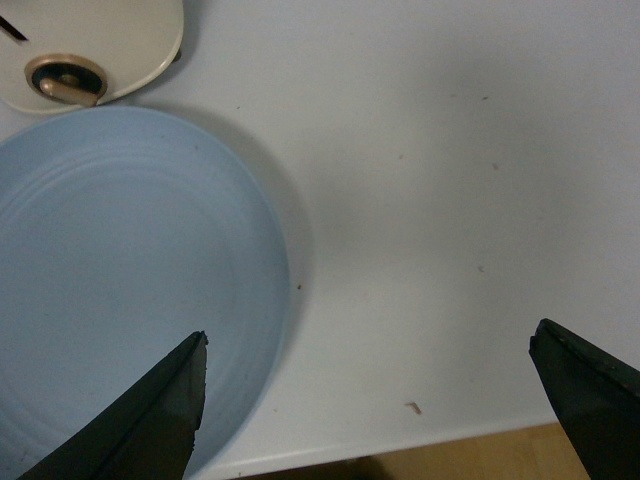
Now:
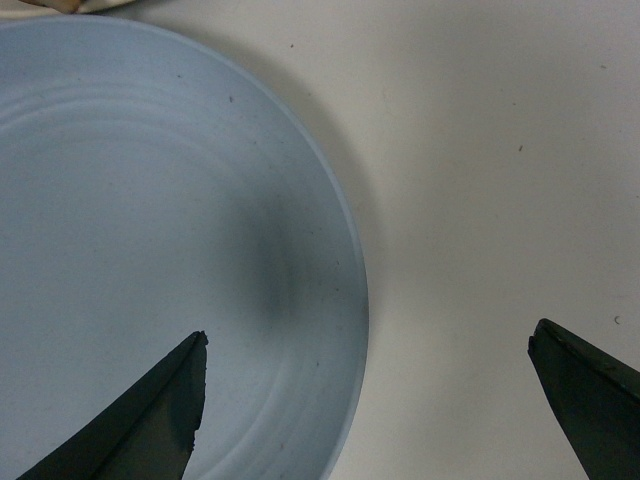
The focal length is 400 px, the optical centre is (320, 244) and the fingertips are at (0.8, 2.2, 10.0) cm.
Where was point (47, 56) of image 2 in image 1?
[76, 134]
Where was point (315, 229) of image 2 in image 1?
[258, 226]
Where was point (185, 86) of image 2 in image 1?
[166, 143]
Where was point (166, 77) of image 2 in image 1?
[154, 138]
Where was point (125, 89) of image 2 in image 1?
[128, 149]
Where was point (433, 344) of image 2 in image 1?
[350, 299]
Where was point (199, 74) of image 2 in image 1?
[175, 134]
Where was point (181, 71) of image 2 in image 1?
[163, 133]
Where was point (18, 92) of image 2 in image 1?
[59, 160]
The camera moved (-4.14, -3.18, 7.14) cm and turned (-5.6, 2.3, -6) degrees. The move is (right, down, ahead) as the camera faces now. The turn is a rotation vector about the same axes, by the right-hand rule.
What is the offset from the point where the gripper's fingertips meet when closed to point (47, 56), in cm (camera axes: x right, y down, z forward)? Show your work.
In image 1: (76, 134)
Lens distortion: small, but the point shifts too little to triangulate reliably
Depth ≈ 16.0 cm
Right of the camera ≈ -11.1 cm
Down from the camera ≈ -7.7 cm
Offset = (right, down, depth) − fingertips = (-11.1, -7.7, 16.0) − (0.8, 2.2, 10.0) = (-11.9, -9.9, 6.0) cm
Would the fingertips close on that exact spot? no
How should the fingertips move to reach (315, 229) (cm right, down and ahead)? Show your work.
In image 1: (258, 226)
Lens distortion: small
Corrected for the turn = (258, 226) rotated by (5.6, -2.3, 6) degrees = (245, 179)
Disparity in x = 245 − 315 = -70 px
Pixels from centre = 245 − 320 = -75 px
Depth = (focal length × move right − pixels from centre × move ahead) / disparity = (400 × (-4.14) − (-75) × 7.14) / (-70) = (-1656 − (-535.5)) / (-70) = -1120.5 / (-70) = 16.0 cm
Right of the camera = (x − centre x) × depth / focal length = (315 − 320) × 16.0 / 400 = -0.2 cm
Down from the camera = (y − centre y) × depth / focal length = (229 − 244) × 16.0 / 400 = -0.6 cm
Offset = (right, down, depth) − fingertips = (-0.2, -0.6, 16.0) − (0.8, 2.2, 10.0) = (-1.0, -2.8, 6.0) cm
Would the fingertips close on that exact spot? no
